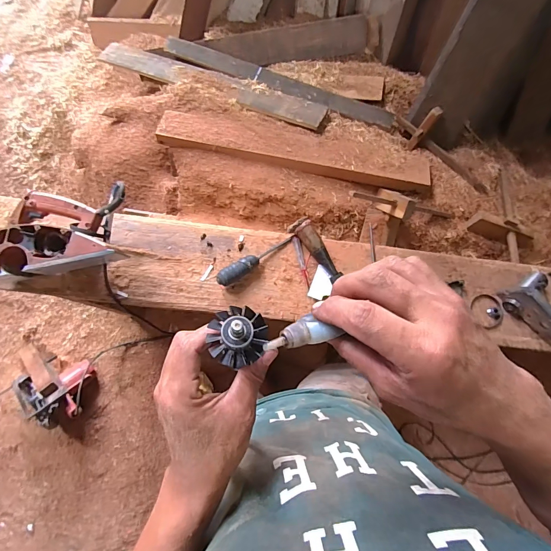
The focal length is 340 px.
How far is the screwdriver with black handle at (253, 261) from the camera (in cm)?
73.9
